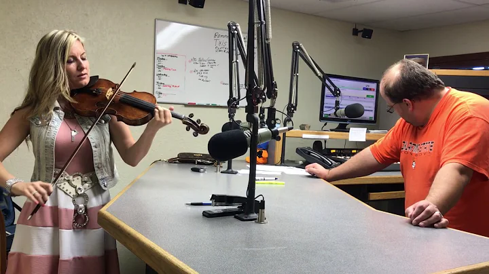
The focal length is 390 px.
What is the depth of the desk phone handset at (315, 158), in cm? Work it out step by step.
Edges: (295, 149), (338, 165)
Real span across the line of sight ≈ 28.7 cm
Span in the image = sqrt((338 - 295)^2 + (165 - 149)^2) = 46 px
Depth = focal length * real span / span in the image = 390 * 28.7 / 46 = 243.3 cm
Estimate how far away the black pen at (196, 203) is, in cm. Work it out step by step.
Edges: (185, 204), (211, 203)
Real span across the line of sight ≈ 8.7 cm
Span in the image = sqrt((211 - 185)^2 + (204 - 203)^2) = 26 px
Depth = focal length * real span / span in the image = 390 * 8.7 / 26 = 130.5 cm
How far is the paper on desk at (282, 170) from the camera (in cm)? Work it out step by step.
Edges: (256, 167), (308, 173)
Real span across the line of sight ≈ 30.8 cm
Span in the image = sqrt((308 - 256)^2 + (173 - 167)^2) = 52 px
Depth = focal length * real span / span in the image = 390 * 30.8 / 52 = 231.0 cm
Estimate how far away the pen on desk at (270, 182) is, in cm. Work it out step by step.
Edges: (255, 182), (284, 183)
Real span across the line of sight ≈ 13.4 cm
Span in the image = sqrt((284 - 255)^2 + (183 - 182)^2) = 29 px
Depth = focal length * real span / span in the image = 390 * 13.4 / 29 = 180.2 cm
